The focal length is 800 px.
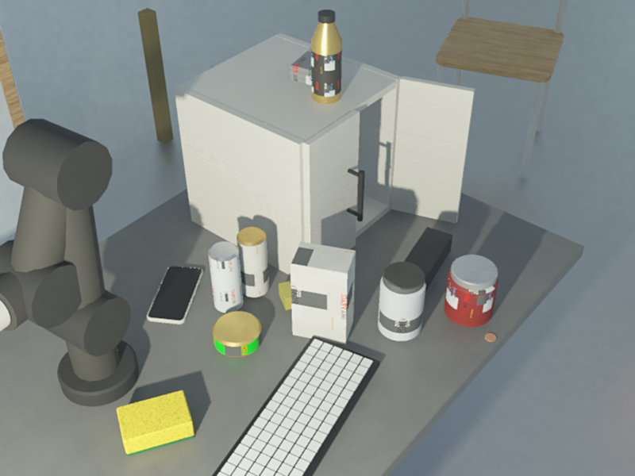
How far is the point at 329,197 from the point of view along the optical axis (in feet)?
4.80

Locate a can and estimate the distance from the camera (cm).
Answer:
(237, 334), 138.8 cm

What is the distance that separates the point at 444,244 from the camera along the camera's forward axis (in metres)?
1.56

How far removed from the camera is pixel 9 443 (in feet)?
4.13

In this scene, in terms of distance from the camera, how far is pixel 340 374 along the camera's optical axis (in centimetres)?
134.6

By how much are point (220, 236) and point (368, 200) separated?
0.33 meters

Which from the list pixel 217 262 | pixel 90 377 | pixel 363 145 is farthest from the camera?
pixel 363 145

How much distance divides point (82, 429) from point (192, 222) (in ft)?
1.78

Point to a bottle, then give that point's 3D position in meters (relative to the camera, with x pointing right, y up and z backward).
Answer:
(326,59), at (0.016, 0.309, -1.391)

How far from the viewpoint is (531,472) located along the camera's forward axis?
218.2 cm

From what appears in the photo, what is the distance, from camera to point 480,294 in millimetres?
1389

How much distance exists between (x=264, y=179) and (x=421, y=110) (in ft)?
1.11

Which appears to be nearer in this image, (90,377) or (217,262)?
(90,377)

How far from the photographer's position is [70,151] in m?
1.04

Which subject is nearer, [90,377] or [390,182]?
[90,377]

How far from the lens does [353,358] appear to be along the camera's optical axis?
136.9cm

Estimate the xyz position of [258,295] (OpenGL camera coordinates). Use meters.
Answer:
(-0.111, -0.108, -1.502)

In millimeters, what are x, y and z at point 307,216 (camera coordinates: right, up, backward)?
(-18, 39, -1441)

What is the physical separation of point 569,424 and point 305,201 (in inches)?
51.10

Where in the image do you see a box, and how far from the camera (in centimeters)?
[322,292], 134.9 centimeters

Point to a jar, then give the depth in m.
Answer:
[402,301], 1.353 m
